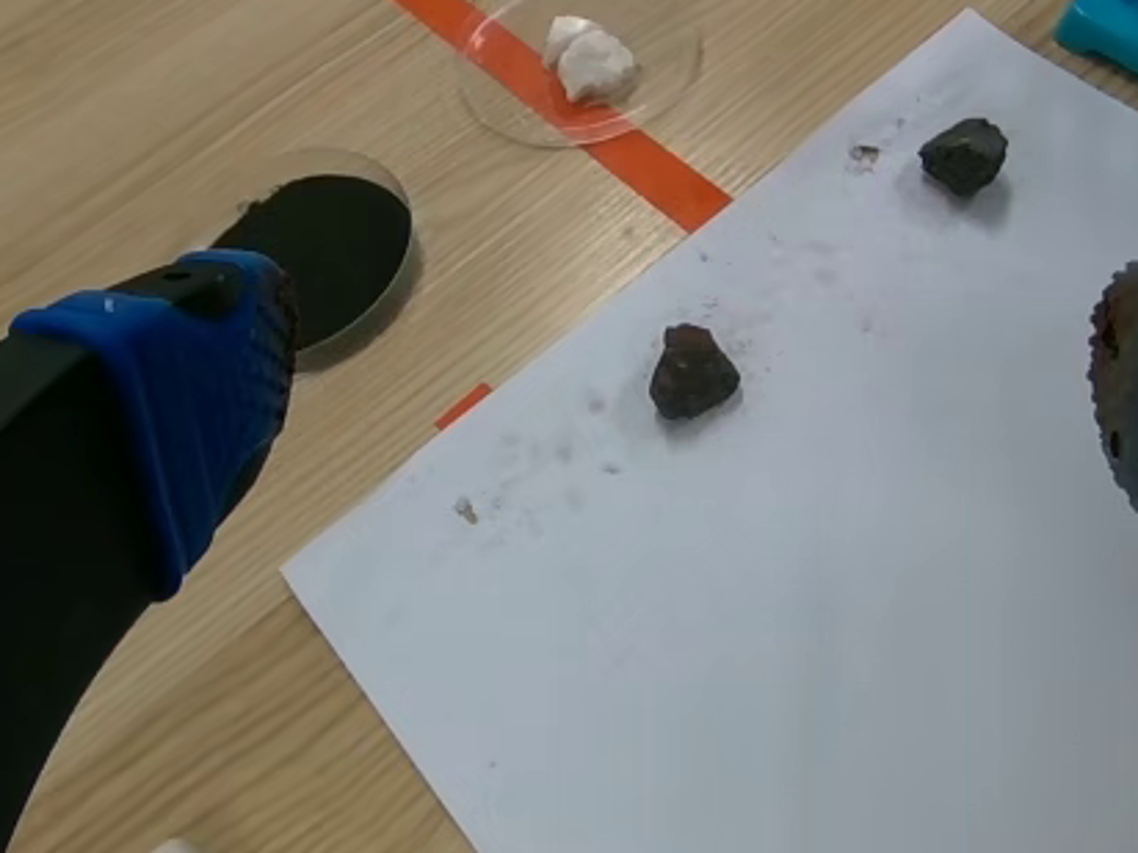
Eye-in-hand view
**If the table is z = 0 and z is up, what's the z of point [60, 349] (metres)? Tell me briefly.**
It's 0.217 meters up.

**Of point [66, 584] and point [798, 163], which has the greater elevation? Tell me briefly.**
Point [66, 584] is higher.

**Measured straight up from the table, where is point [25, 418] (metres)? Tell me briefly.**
Its height is 0.220 meters.

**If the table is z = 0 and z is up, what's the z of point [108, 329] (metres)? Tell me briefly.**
It's 0.215 meters up.

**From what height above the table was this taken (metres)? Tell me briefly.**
It's 0.283 meters up.

